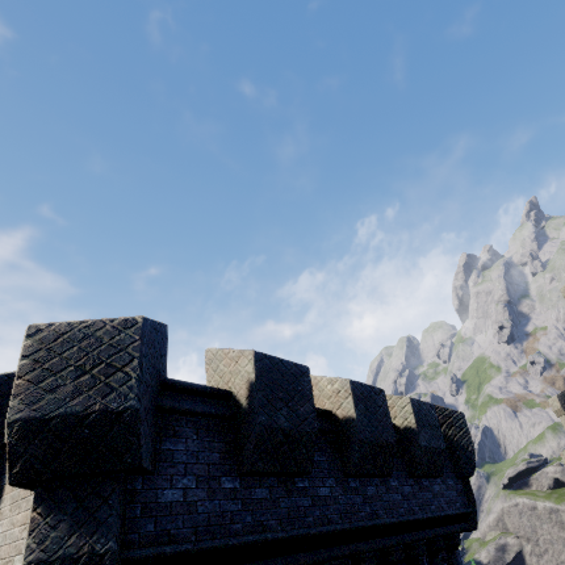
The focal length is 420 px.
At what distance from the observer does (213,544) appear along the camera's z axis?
5.10m

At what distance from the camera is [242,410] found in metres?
6.28

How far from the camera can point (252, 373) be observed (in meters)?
6.40

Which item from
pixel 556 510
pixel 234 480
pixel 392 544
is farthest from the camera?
pixel 556 510

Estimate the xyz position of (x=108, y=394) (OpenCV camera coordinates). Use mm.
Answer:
(-1927, 1304, 4858)

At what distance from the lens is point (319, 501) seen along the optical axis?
22.3 feet

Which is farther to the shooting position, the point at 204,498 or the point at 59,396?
the point at 204,498

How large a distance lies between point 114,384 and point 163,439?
3.41 feet

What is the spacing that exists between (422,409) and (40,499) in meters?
8.17

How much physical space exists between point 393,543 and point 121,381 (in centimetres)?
634

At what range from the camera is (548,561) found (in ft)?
202

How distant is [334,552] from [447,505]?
473 cm

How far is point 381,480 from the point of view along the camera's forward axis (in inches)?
326

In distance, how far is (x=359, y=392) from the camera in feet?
27.0

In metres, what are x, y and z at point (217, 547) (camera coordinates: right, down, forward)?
(-0.80, 3.36, 5.12)

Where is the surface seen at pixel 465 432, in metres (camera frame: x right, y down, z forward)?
(5.37, 4.45, 11.43)

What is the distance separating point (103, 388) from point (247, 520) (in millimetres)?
2720

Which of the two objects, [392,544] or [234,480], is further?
[392,544]

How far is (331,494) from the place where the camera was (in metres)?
7.05

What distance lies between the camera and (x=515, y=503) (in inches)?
2681

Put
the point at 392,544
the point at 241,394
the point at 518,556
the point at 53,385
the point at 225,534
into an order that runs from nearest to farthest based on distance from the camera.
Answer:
1. the point at 53,385
2. the point at 225,534
3. the point at 241,394
4. the point at 392,544
5. the point at 518,556

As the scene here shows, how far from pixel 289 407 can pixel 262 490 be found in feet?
4.18

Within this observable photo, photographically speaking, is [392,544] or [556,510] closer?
[392,544]
